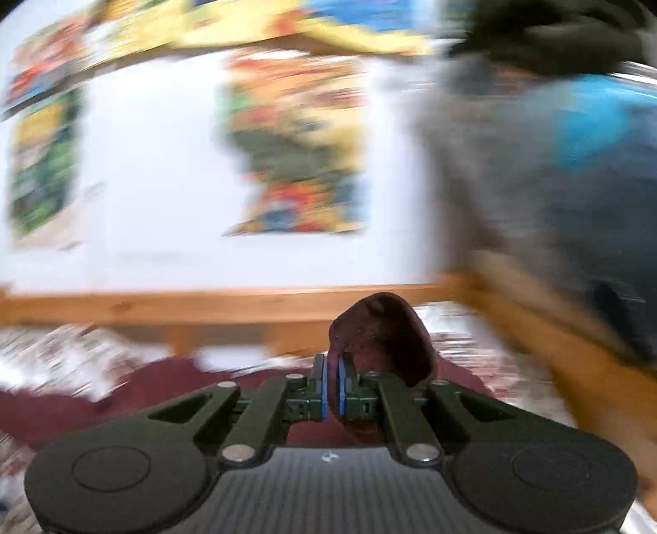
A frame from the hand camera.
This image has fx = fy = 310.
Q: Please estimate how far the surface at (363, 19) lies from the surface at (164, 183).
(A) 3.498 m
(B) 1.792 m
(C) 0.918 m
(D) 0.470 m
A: (D) 0.470 m
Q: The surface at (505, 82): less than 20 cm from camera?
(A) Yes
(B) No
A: (B) No
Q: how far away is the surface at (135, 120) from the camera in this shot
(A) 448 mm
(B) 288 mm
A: (A) 448 mm
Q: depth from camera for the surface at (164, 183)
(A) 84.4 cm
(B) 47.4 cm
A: (B) 47.4 cm
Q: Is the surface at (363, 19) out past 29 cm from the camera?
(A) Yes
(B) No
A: (A) Yes
